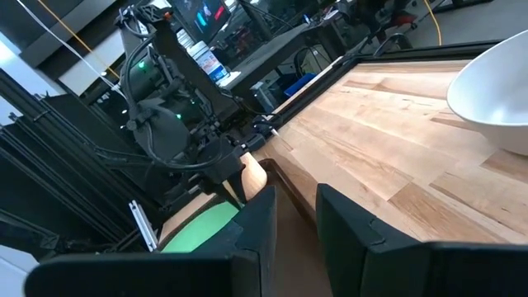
Query: How far away along the pointing direction is the green plate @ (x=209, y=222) from the gripper fingertips? A rough figure will do.
Result: 34cm
Query: How far away along the pointing direction is the white bowl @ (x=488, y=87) from the gripper fingertips? A rough figure will do.
Result: 22cm
Query: Tell me whether the green plate sits left of the fingers.
Result: yep
Query: If I wanted my jaws lined up with the white bowl, how far would I slide sideways? A rough figure will do.
Result: right by 25cm
Query: Up or down in the image to point at the white bowl?
Result: up
